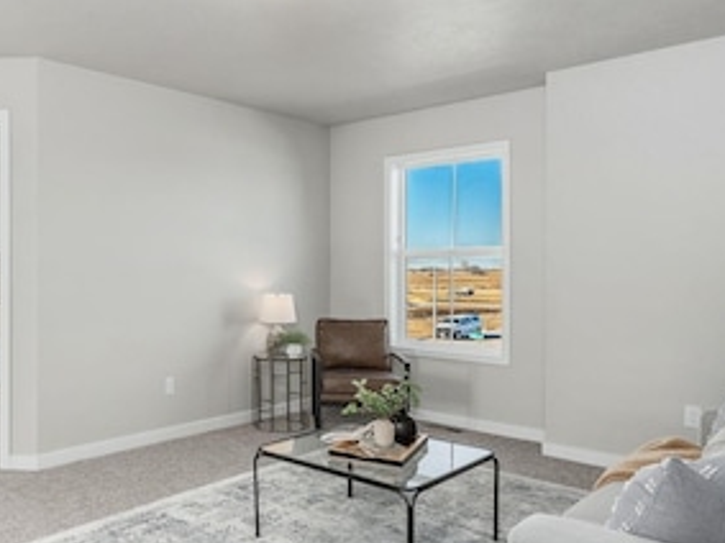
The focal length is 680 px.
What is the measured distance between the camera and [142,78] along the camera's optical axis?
14.8 ft

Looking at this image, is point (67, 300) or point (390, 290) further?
point (390, 290)

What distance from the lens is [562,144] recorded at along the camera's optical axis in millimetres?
4978

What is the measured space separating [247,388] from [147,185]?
6.22 feet

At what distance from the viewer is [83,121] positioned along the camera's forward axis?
419 centimetres

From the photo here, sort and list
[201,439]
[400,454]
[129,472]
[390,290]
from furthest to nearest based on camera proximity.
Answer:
[390,290]
[201,439]
[129,472]
[400,454]

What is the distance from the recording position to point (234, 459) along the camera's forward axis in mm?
4417

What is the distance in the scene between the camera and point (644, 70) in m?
4.70

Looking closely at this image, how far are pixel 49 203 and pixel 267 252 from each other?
209cm

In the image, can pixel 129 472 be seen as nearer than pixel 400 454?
No

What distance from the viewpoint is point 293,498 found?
148 inches

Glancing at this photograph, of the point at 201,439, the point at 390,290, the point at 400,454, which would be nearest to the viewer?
the point at 400,454

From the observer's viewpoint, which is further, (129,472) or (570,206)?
(570,206)

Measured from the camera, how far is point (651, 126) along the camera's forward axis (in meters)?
4.69

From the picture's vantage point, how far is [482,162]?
18.9 ft

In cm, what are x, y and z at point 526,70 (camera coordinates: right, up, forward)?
(99, 133, 492)

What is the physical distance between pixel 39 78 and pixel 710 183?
4007mm

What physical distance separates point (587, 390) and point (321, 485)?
193cm

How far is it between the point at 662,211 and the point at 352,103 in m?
2.26

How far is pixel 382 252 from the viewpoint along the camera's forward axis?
6136mm

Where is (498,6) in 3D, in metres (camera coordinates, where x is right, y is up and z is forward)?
(0.62, 1.33, 3.71)

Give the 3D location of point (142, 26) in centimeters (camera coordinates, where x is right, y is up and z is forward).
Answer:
(-120, 133, 353)

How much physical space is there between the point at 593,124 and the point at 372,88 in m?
1.44
